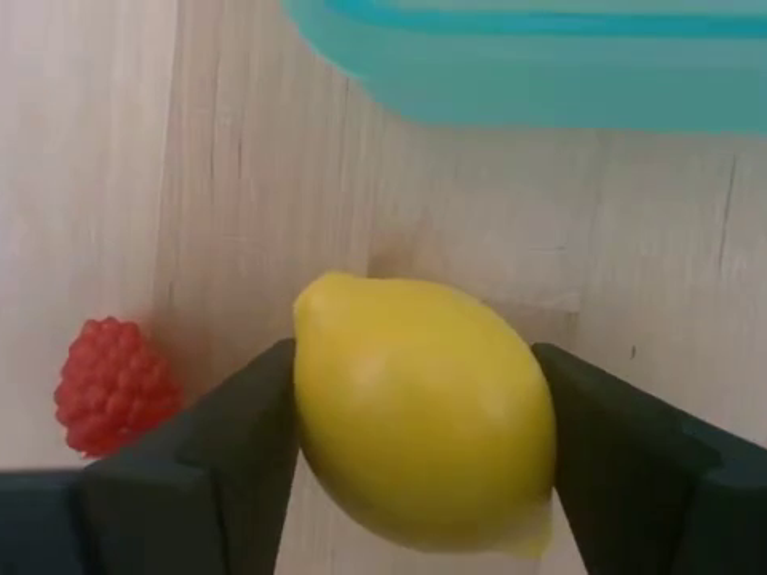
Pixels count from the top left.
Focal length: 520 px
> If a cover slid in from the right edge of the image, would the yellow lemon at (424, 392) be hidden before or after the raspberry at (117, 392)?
before
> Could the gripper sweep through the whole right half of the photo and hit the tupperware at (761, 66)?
yes
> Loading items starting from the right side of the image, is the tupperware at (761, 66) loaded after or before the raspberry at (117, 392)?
before
